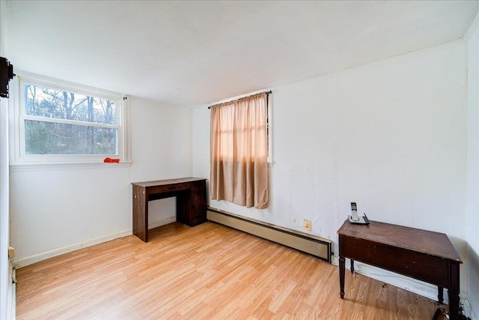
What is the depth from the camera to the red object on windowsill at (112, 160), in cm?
280.8
